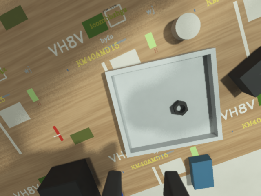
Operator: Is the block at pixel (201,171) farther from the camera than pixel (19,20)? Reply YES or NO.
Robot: YES
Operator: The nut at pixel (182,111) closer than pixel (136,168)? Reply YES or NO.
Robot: YES
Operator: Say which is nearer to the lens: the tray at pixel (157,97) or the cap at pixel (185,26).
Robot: the cap
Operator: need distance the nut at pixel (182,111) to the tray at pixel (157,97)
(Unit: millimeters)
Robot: Just about 36 millimeters.
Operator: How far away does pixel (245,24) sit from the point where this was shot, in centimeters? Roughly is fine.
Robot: Pixel (245,24) sits about 20 centimeters away.
